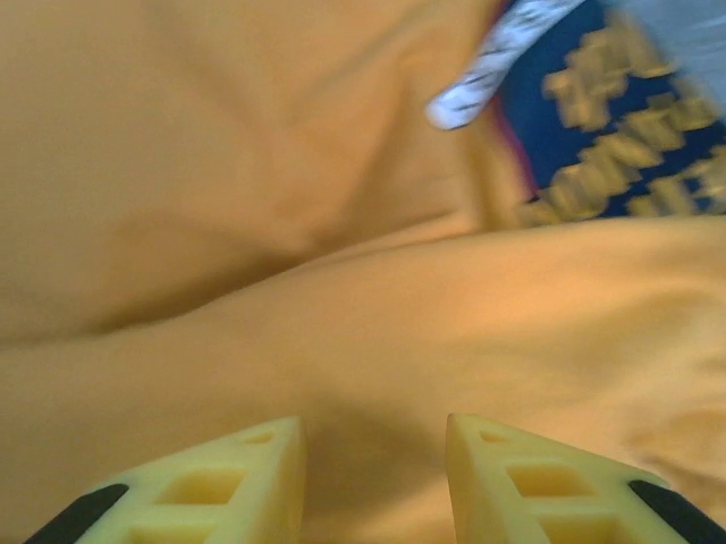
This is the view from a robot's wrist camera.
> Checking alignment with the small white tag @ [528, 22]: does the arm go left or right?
right
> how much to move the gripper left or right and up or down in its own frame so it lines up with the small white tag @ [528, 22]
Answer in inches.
right 2.5, up 3.4
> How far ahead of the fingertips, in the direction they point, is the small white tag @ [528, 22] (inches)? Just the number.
5.5
